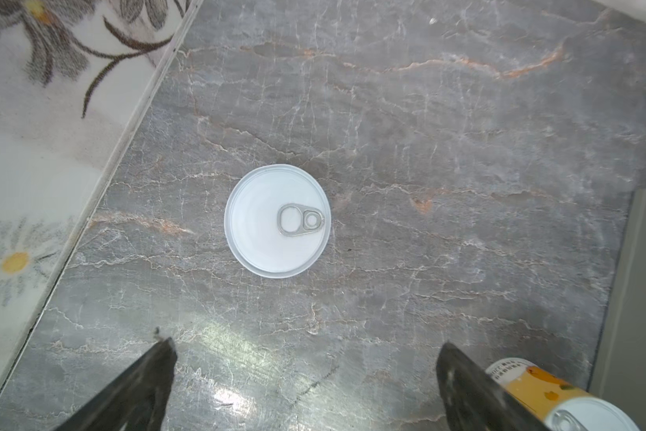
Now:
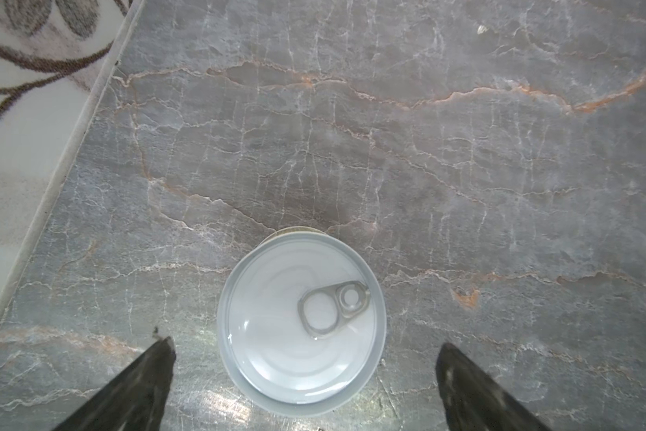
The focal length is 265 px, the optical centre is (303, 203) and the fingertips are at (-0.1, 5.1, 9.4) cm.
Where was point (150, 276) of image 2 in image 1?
[197, 181]
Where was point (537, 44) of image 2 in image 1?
[474, 30]
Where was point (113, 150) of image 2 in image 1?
[176, 97]
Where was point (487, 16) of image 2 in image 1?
[437, 12]
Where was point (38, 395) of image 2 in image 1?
[117, 258]
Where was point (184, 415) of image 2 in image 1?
[216, 277]
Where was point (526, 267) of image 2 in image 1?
[467, 185]
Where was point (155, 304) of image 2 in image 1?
[199, 200]
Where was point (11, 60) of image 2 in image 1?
[117, 37]
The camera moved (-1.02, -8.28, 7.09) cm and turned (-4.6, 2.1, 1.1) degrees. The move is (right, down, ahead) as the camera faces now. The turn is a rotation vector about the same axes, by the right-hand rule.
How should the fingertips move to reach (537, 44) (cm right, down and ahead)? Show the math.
Match in image 1: (474, 30)
Lens distortion: small
Corrected for the turn = (474, 30) rotated by (4.6, -2.1, -1.1) degrees = (466, -1)
Disparity in x = 466 - 537 = -71 px
Pixels from centre = 466 - 303 = 163 px
Depth = (focal length * move right - pixels from centre * move ahead) / disparity = (265 * (-1.02) - 163 * 7.09) / (-71) = (-270.3 - 1155.67) / (-71) = -1425.97 / (-71) = 20.1 cm
Right of the camera: about 17.8 cm
Down from the camera: about -11.4 cm
From the fingertips = (right, down, depth) - fingertips = (17.8, -11.4, 20.1) - (-0.1, 5.1, 9.4) = (17.9, -16.5, 10.7) cm
Would closing now pinch that exact spot? no
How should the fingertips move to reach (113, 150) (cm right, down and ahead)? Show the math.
Match in image 1: (176, 97)
Lens distortion: small, but non-square pixels can throw off triangulation
Depth by eye: about 17.8 cm
Right of the camera: about -12.9 cm
Down from the camera: about -3.4 cm
From the fingertips = (right, down, depth) - fingertips = (-12.9, -3.4, 17.8) - (-0.1, 5.1, 9.4) = (-12.8, -8.5, 8.4) cm
Would closing now pinch that exact spot? no
